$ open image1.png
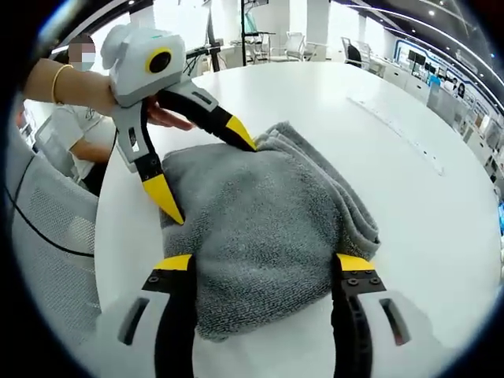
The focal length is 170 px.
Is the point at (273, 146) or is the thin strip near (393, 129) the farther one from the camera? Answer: The thin strip near (393, 129).
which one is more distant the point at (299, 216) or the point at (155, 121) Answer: The point at (155, 121).
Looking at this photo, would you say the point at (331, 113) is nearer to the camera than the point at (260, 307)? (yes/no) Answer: No.
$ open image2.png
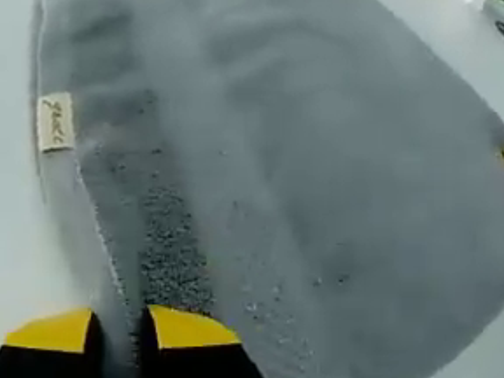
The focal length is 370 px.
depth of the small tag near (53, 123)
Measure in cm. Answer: Approx. 16.7 centimeters.
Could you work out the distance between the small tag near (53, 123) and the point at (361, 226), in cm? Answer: Approx. 16.5 centimeters.
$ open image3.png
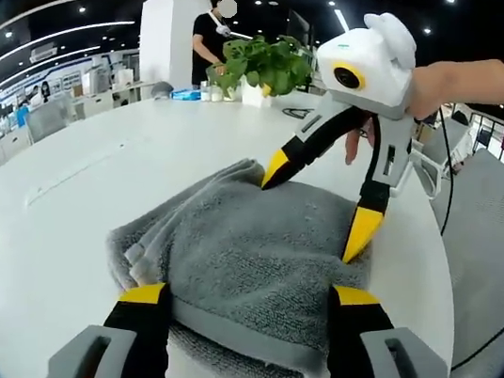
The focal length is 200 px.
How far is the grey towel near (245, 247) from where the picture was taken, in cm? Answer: Approx. 13.4 centimeters.
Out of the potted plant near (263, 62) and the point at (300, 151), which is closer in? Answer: The point at (300, 151).
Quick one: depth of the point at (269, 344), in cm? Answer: Approx. 7.7 centimeters.
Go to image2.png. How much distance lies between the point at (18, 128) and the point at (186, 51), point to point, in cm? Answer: Approx. 12.2 centimeters.
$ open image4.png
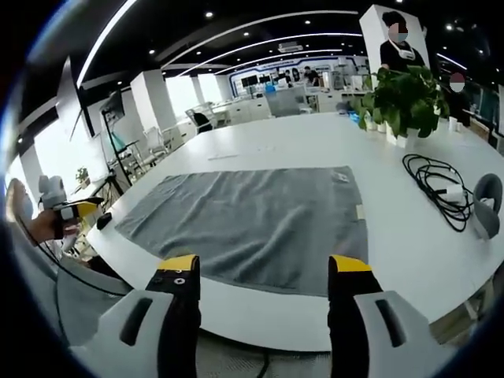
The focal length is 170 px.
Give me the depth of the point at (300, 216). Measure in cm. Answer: Approx. 31.0 centimeters.
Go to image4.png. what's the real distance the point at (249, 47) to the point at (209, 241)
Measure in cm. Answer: Approx. 711.5 centimeters.
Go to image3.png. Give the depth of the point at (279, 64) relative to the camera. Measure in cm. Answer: Approx. 58.9 centimeters.
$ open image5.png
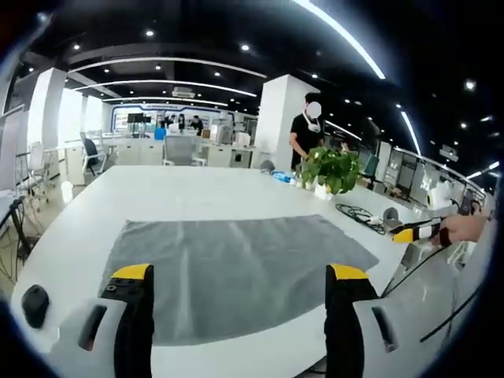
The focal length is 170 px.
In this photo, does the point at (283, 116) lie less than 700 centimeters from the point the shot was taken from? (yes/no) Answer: Yes.
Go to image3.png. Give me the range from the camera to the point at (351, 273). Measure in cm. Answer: Approx. 12.9 centimeters.
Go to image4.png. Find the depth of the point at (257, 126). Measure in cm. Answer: Approx. 100.8 centimeters.
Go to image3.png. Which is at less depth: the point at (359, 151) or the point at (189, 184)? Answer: The point at (189, 184).
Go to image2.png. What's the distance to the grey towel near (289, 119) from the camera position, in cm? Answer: Approx. 21.4 centimeters.
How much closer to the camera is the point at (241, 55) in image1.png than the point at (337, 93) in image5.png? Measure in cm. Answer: 188.5 centimeters.
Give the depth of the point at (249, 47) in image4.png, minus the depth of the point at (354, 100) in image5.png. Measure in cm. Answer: 135.3 centimeters.
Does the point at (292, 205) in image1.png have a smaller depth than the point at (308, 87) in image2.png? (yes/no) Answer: Yes.
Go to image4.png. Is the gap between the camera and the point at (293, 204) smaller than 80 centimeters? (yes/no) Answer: Yes.
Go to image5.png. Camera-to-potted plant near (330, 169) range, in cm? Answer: Approx. 81.3 centimeters.
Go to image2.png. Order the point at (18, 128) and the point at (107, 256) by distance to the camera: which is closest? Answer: The point at (107, 256).
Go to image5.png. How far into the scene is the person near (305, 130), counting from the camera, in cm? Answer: Approx. 168.5 centimeters.
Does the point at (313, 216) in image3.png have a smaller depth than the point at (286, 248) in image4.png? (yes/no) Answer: Yes.
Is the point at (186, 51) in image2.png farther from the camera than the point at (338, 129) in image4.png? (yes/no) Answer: No.
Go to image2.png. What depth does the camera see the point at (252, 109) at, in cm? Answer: Approx. 21.2 centimeters.
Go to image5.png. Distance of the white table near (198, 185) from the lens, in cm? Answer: Approx. 77.4 centimeters.
